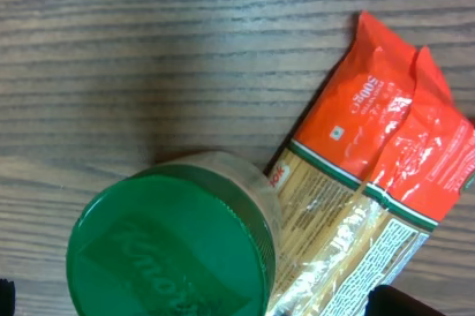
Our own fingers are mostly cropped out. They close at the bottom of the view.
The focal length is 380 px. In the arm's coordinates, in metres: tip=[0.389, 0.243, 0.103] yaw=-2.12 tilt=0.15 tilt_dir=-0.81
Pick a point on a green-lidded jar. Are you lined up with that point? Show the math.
Green-lidded jar: pixel (175, 232)
Spot straight below the gripper: (186, 267)
Offset right in the picture ≈ -0.003 m
Offset up in the picture ≈ 0.010 m
Picture right, in the arm's axes = (cos(yaw), sin(yaw)) = (cos(-2.12), sin(-2.12)) = (-0.522, -0.853)
Picture up, in the arm's axes = (-sin(yaw), cos(yaw)) = (0.853, -0.522)
Move = offset right × picture right + offset up × picture up = -0.003 × (-0.522, -0.853) + 0.010 × (0.853, -0.522) = (0.010, -0.003) m
New position = tip + move = (0.389, 0.243) + (0.010, -0.003) = (0.399, 0.240) m
Distance to move = √(0.010² + (-0.003)²) = 0.010 m
Lined up (within 0.02 m)? 0.010 < 0.02, so yes
